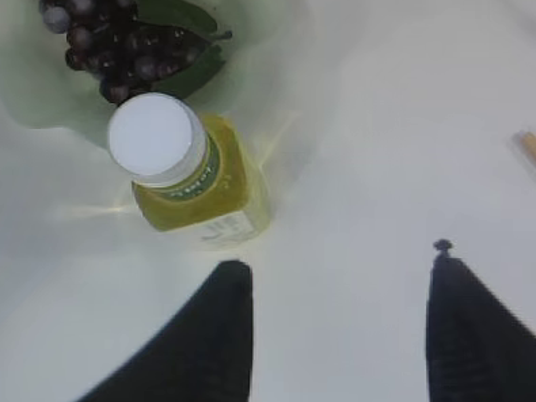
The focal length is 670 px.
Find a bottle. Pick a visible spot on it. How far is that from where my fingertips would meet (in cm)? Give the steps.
Where the fingertips would meet: pixel (339, 307), depth ≈ 12.0 cm
Bottle: pixel (198, 184), depth ≈ 32.7 cm
Ahead = object depth - fingertip depth = 32.7 - 12.0 = 20.7 cm
Right of the fingertips ≈ -6.5 cm
Down from the fingertips ≈ -0.6 cm
Straight-line distance = √(ahead² + right² + down²) = √(20.7² + (-6.5)² + (-0.6)²) = 21.7 cm
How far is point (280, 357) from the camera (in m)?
0.461
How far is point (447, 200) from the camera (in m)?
0.488
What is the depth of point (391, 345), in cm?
46.2
